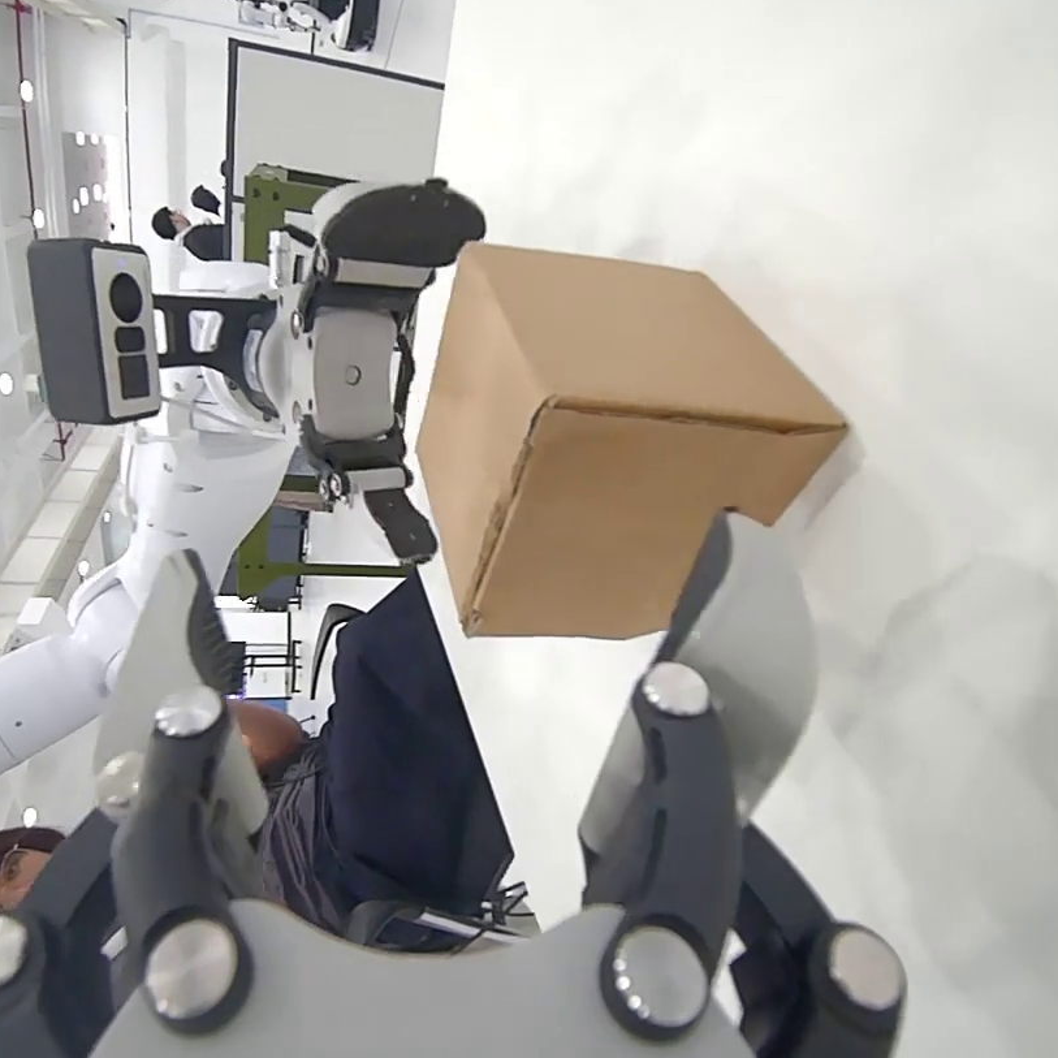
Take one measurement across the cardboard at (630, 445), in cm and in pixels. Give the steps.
True span ≈ 11.2 cm
Endpoints: (607, 636), (652, 265)
Span in the image = √((652 - 607)² + (636 - 265)²) = 374 px
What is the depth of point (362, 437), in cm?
27.6
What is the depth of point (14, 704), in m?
0.479
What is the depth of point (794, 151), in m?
0.154
